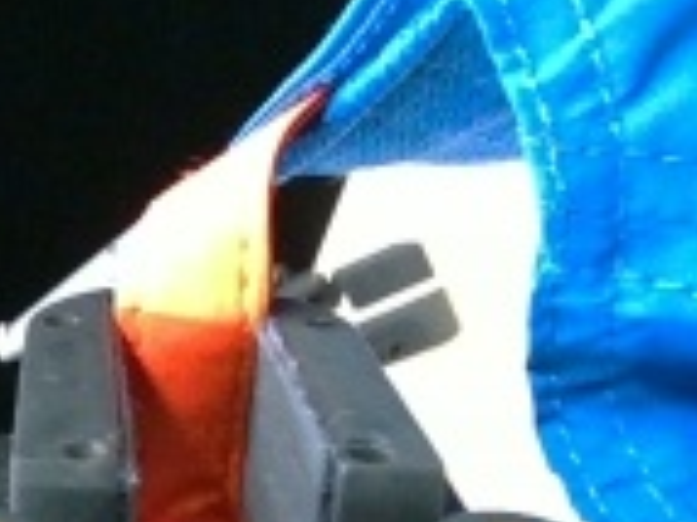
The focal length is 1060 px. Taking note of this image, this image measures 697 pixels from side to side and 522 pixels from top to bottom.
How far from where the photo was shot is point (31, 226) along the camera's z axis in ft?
4.09

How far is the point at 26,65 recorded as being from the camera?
1.21m

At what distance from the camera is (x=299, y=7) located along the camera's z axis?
137.8cm

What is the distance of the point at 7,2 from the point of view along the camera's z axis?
3.869 feet

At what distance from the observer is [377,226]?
0.62 meters

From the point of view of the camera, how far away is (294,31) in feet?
4.53

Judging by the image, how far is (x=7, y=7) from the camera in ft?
3.88
